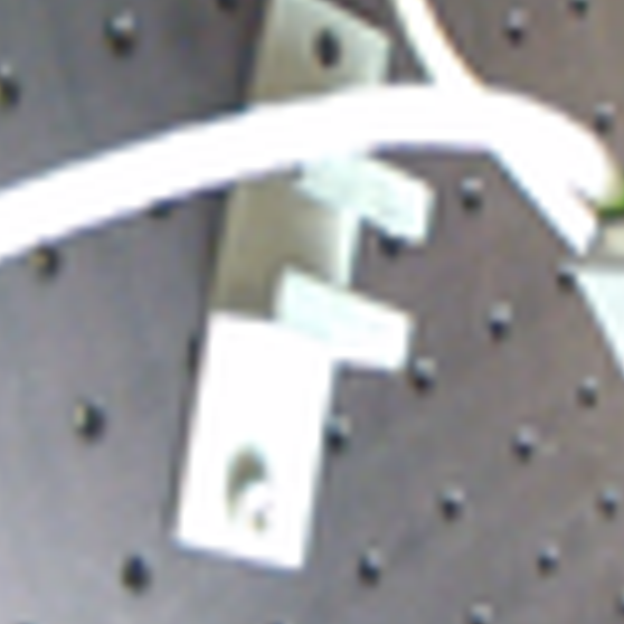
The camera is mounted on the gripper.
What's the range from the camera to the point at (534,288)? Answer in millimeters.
241 millimetres
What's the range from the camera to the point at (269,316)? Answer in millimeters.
176 millimetres
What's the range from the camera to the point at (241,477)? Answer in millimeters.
197 millimetres
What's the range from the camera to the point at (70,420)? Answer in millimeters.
183 millimetres
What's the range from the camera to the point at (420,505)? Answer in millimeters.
225 millimetres
